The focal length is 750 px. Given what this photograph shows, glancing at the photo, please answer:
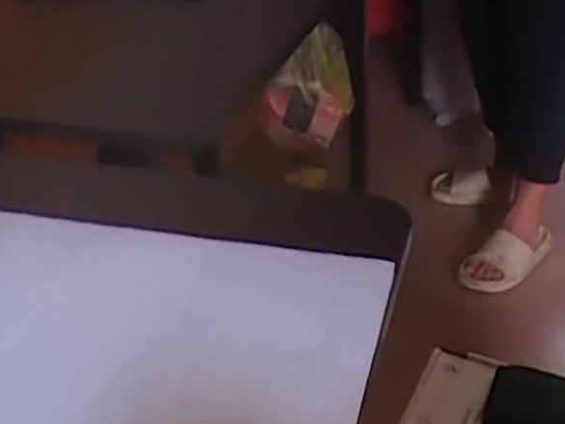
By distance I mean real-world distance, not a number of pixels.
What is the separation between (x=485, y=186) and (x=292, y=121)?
0.638 metres

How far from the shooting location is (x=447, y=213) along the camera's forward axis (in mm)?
1814

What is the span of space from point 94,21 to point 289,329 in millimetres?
398

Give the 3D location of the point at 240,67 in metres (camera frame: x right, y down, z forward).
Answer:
(-0.067, -0.232, 1.208)

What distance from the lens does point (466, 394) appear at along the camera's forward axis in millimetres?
757

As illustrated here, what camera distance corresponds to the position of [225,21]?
3.702ft

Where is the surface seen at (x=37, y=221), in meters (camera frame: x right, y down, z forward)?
(-0.163, 0.006, 0.505)

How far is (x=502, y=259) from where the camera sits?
1.555m

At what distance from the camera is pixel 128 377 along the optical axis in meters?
0.384

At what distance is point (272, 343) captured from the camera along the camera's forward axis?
403mm

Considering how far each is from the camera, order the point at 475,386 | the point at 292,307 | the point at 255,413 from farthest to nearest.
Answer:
the point at 475,386 > the point at 292,307 > the point at 255,413

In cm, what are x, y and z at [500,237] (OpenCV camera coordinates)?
(45.8, 5.4, 156.0)

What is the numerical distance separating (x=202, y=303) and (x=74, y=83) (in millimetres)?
379

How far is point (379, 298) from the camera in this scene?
1.367 ft

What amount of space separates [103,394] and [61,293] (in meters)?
0.090

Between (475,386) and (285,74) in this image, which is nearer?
(475,386)

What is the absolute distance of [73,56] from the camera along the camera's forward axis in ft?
2.317

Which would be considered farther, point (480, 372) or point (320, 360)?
point (480, 372)

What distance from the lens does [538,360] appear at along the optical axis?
78.39 inches

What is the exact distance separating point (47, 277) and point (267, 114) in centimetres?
86.5

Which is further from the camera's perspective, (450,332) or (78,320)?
(450,332)

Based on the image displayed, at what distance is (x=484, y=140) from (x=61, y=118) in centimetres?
145.2

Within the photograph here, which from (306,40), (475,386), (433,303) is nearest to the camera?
(475,386)
